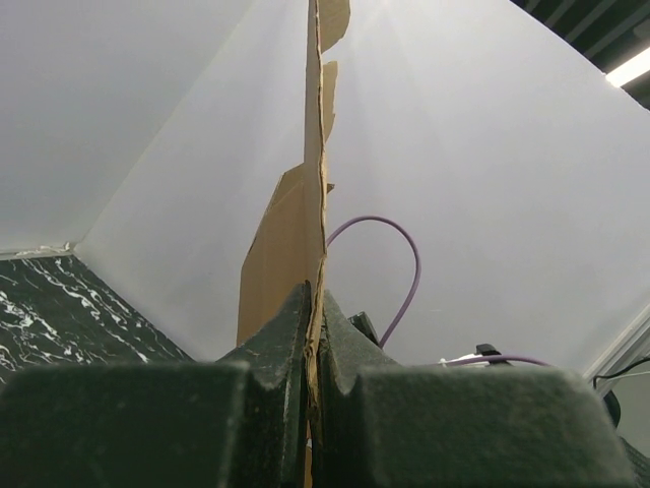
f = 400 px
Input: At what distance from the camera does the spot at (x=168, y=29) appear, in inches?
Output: Estimated at 28.7 in.
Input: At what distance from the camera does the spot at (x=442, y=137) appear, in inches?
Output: Estimated at 31.5 in.
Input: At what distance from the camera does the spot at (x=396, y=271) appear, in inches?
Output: Estimated at 32.5 in.
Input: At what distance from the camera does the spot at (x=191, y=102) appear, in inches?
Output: Estimated at 35.1 in.
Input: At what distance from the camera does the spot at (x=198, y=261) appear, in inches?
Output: Estimated at 35.1 in.
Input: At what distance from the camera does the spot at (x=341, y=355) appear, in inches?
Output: Estimated at 3.2 in.
